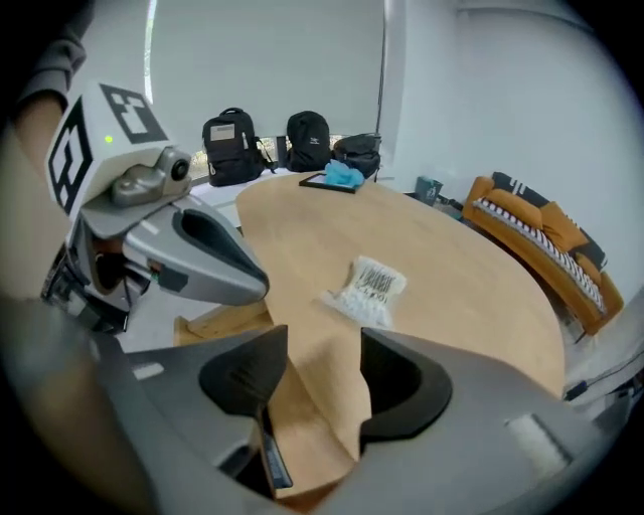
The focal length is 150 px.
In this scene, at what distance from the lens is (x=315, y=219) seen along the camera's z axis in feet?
1.063

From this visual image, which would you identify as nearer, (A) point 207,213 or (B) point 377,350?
(B) point 377,350

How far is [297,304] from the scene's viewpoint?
176 millimetres

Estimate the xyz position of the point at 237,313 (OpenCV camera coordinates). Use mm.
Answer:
(-154, 107, 237)

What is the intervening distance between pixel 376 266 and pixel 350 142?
1082 millimetres

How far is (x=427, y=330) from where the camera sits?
0.476ft

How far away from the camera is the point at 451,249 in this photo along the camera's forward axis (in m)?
0.251

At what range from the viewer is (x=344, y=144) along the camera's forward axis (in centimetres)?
91.3

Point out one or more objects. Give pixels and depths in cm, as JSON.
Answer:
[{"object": "light wooden drawer", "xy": [211, 325], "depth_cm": 22.1}]

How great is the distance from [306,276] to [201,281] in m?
0.142

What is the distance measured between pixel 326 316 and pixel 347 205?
0.299 meters

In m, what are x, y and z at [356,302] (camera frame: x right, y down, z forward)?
(0.034, 0.051, 0.151)

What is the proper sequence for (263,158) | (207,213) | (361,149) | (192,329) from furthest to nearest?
(361,149)
(263,158)
(192,329)
(207,213)

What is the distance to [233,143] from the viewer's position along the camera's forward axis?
2.051 feet

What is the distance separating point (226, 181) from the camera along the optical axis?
2.429 ft

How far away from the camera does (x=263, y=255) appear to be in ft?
0.778

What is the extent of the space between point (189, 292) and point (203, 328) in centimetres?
22.5

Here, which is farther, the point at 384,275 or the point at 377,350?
the point at 384,275
